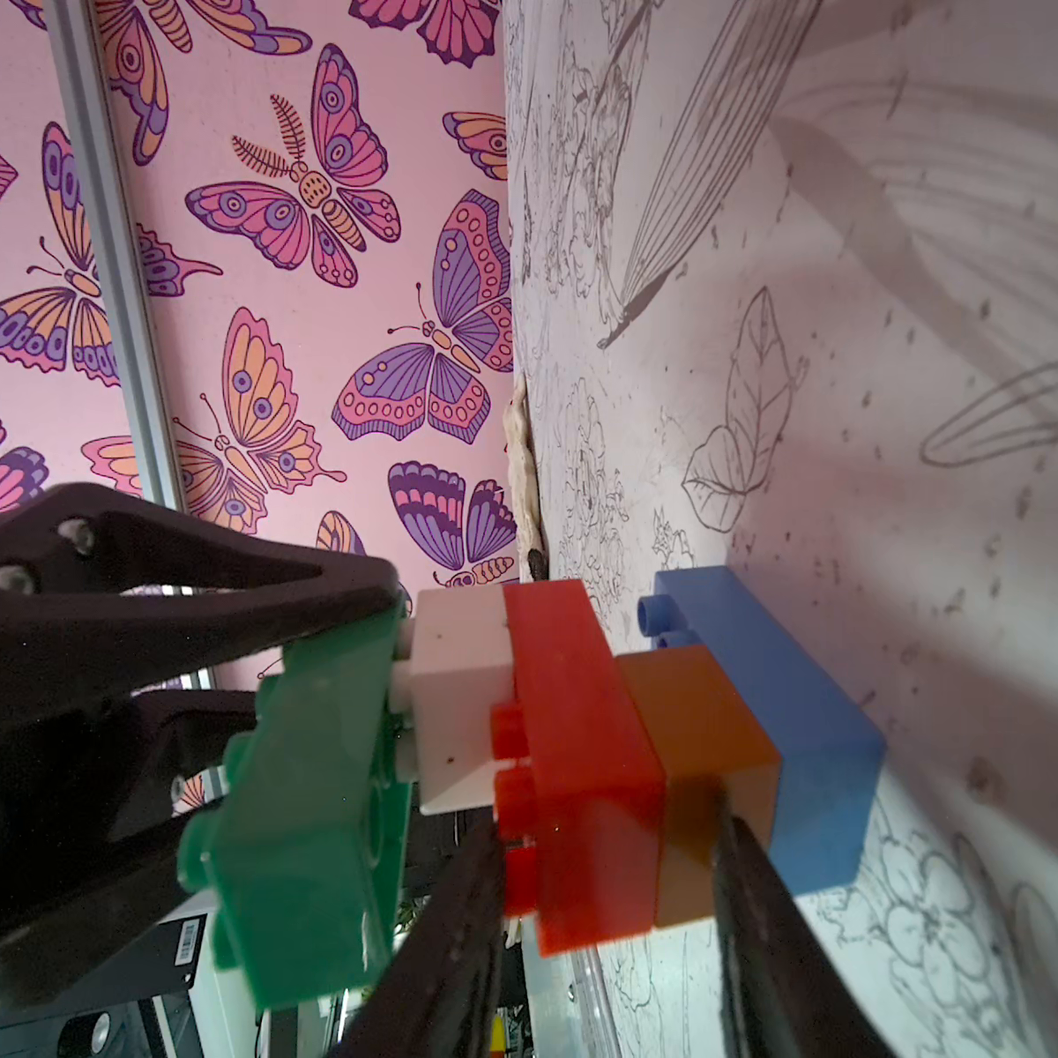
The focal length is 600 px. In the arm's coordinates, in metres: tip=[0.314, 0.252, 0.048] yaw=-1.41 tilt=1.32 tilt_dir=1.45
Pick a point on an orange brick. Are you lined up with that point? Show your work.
Orange brick: at (713, 747)
Where the gripper would land, going straight down: (612, 857)
Offset right in the picture: about 0.001 m
Offset up in the picture: about 0.016 m
Picture right, in the arm's axes = (cos(yaw), sin(yaw)) = (cos(-1.41), sin(-1.41)) = (0.160, -0.987)
Picture up, in the arm's axes = (-sin(yaw), cos(yaw)) = (0.987, 0.160)
Move = offset right * picture right + offset up * picture up = 0.001 * (0.160, -0.987) + 0.016 * (0.987, 0.160) = (0.016, 0.002) m
Goal = tip + move = (0.314, 0.252) + (0.016, 0.002) = (0.330, 0.254) m
Length of the move = sqrt(0.016^2 + 0.002^2) = 0.016 m
Lined up (within 0.02 m)? 0.016 < 0.02, so yes
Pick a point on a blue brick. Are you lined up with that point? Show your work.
Blue brick: at (702, 607)
Where the gripper would land, going straight down: (612, 857)
Offset right in the picture: about -0.039 m, ignoring height (the point only appears right of the landing spot because of the viewpoint)
Offset up in the picture: about 0.024 m
Picture right, in the arm's axes = (cos(yaw), sin(yaw)) = (cos(-1.41), sin(-1.41)) = (0.160, -0.987)
Picture up, in the arm's axes = (-sin(yaw), cos(yaw)) = (0.987, 0.160)
Move = offset right * picture right + offset up * picture up = -0.039 * (0.160, -0.987) + 0.024 * (0.987, 0.160) = (0.017, 0.042) m
Goal = tip + move = (0.314, 0.252) + (0.017, 0.042) = (0.331, 0.294) m
Length of the move = sqrt(0.017^2 + 0.042^2) = 0.045 m
Lined up (within 0.02 m)? 0.045 >= 0.02, so no
